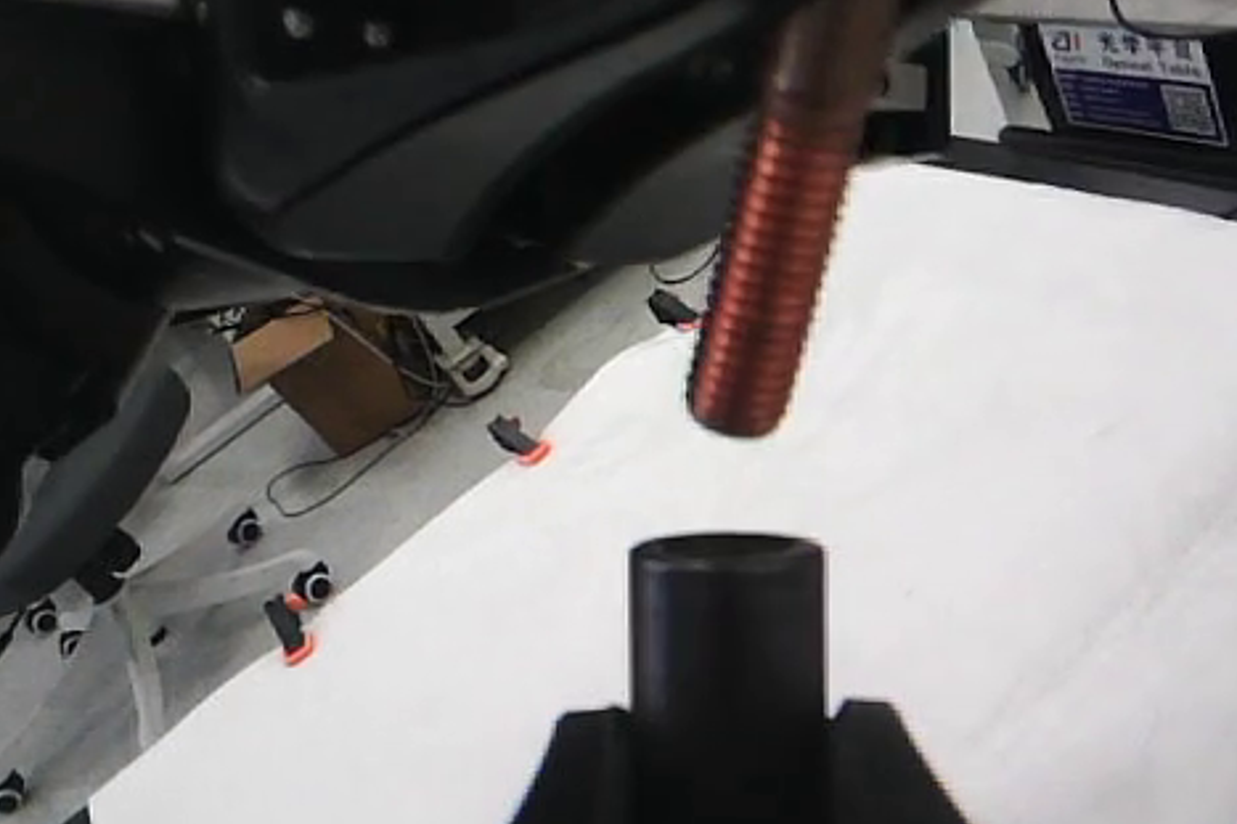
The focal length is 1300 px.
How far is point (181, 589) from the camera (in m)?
2.313
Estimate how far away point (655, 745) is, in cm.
10.8
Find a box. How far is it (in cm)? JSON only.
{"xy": [337, 377], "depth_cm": 251.1}
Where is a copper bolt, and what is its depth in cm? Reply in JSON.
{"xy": [833, 51], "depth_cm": 9.5}
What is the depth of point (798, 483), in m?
0.599
